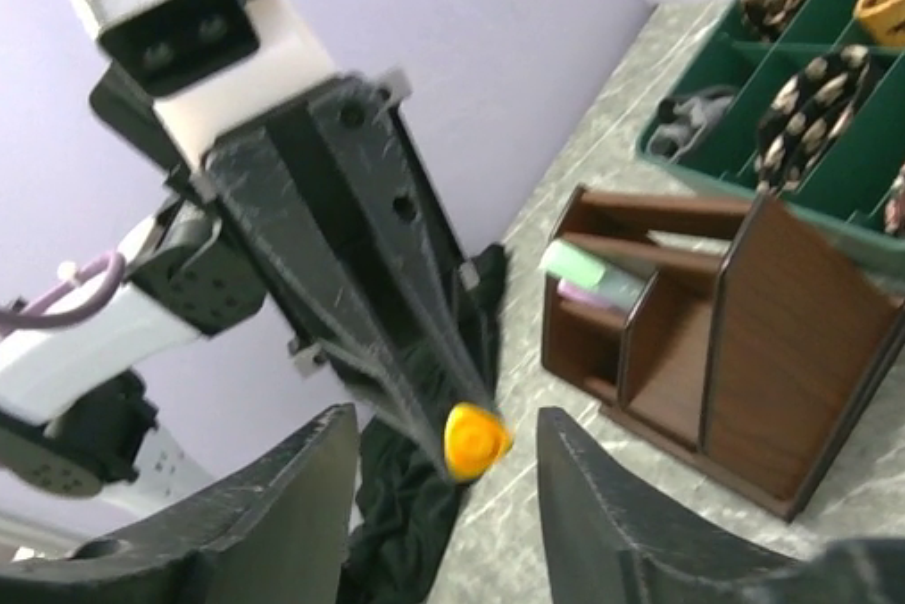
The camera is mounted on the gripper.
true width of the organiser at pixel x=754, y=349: 230 millimetres
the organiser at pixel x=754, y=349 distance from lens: 363 millimetres
